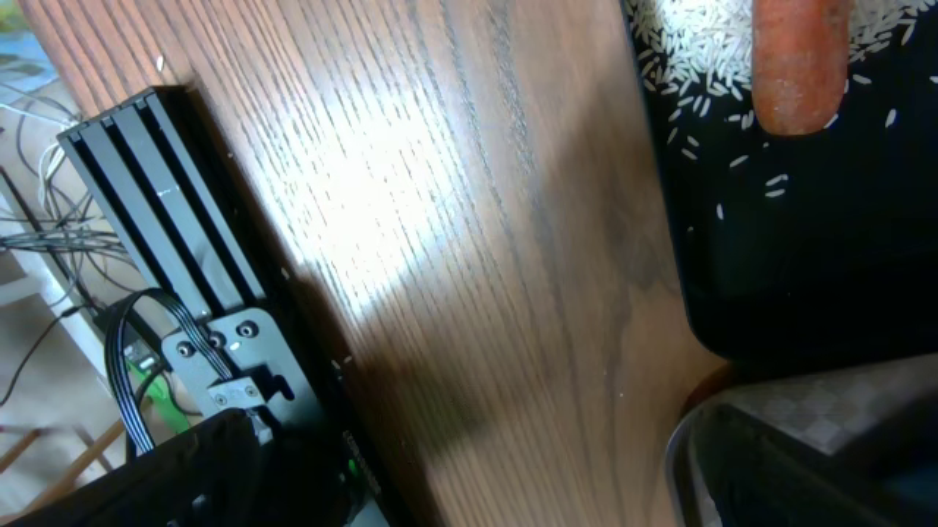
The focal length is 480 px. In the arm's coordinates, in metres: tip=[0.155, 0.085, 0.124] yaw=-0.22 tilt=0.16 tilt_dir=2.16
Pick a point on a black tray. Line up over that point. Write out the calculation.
Black tray: at (809, 271)
Where the gripper would land: (504, 236)
Offset right in the picture ≈ 0.134 m
Offset up in the picture ≈ -0.008 m
Picture right, in the arm's axes = (cos(yaw), sin(yaw)) = (cos(-0.22), sin(-0.22)) = (0.976, -0.218)
Picture up, in the arm's axes = (-sin(yaw), cos(yaw)) = (0.218, 0.976)
Move = offset right × picture right + offset up × picture up = 0.134 × (0.976, -0.218) + (-0.008) × (0.218, 0.976) = (0.129, -0.037) m
Target = tip + move = (0.155, 0.085) + (0.129, -0.037) = (0.284, 0.048) m
Length of the move = √(0.129² + (-0.037)²) = 0.134 m
Lined up before the move (within 0.02 m)? 0.134 ≥ 0.02, so no
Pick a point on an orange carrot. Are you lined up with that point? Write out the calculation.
Orange carrot: at (799, 27)
Where the gripper would land: (504, 236)
Offset right in the picture ≈ 0.097 m
Offset up in the picture ≈ 0.085 m
Picture right, in the arm's axes = (cos(yaw), sin(yaw)) = (cos(-0.22), sin(-0.22)) = (0.976, -0.218)
Picture up, in the arm's axes = (-sin(yaw), cos(yaw)) = (0.218, 0.976)
Move = offset right × picture right + offset up × picture up = 0.097 × (0.976, -0.218) + 0.085 × (0.218, 0.976) = (0.113, 0.062) m
Target = tip + move = (0.155, 0.085) + (0.113, 0.062) = (0.268, 0.147) m
Length of the move = √(0.113² + 0.062²) = 0.129 m
Lined up (within 0.02 m)? 0.129 ≥ 0.02, so no
